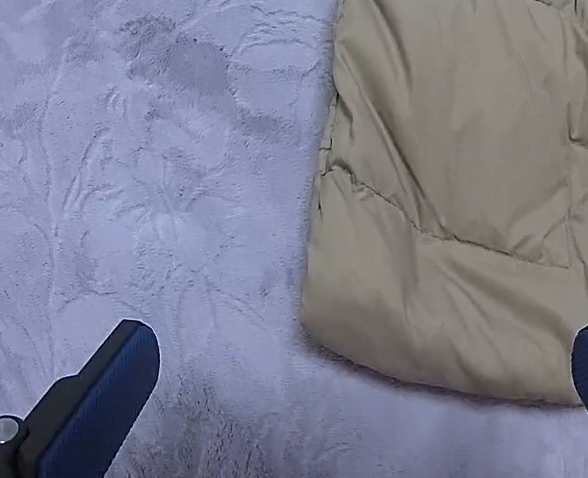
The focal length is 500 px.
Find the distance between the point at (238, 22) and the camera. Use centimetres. Roughly 24.1 cm from the viewpoint.
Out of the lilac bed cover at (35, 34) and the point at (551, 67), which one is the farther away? The more distant is the lilac bed cover at (35, 34).
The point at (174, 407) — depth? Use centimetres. The depth is 18.9 cm.
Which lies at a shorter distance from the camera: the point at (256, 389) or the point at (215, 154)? The nearer one is the point at (256, 389).
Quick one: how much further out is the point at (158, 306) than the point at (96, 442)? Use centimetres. 11.3 cm farther.
